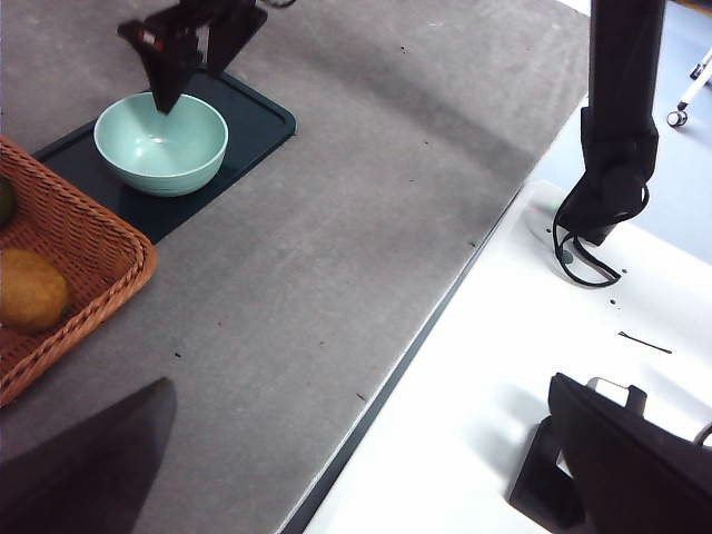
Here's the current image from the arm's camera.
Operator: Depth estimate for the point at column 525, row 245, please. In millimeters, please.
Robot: 560
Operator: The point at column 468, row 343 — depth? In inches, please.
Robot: 18.8
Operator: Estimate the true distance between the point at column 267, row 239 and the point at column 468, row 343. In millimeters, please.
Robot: 222
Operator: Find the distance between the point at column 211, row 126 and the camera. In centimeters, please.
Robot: 52.3
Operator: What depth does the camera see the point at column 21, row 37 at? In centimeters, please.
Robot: 61.6
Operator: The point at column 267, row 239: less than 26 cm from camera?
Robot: No
